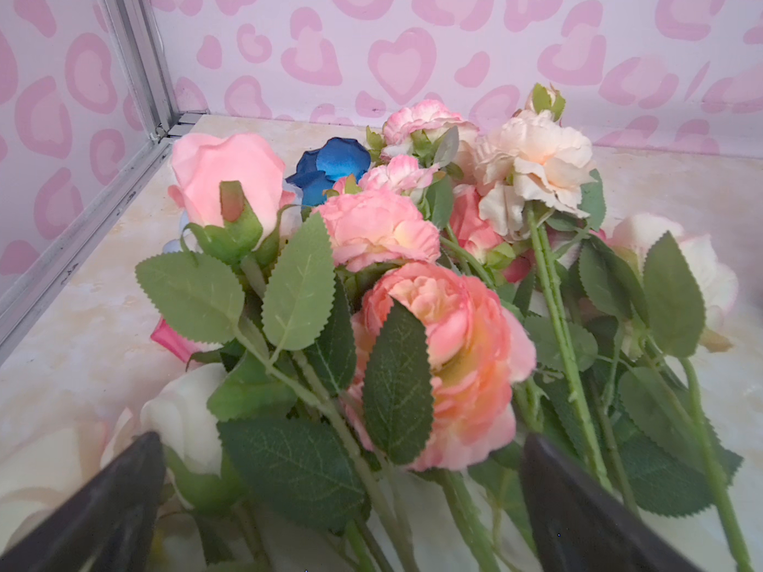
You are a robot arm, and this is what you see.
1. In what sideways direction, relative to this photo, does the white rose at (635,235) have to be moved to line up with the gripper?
left
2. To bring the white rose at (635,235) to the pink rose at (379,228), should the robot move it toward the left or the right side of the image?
left
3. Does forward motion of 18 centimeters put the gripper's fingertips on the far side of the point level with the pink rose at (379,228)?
yes
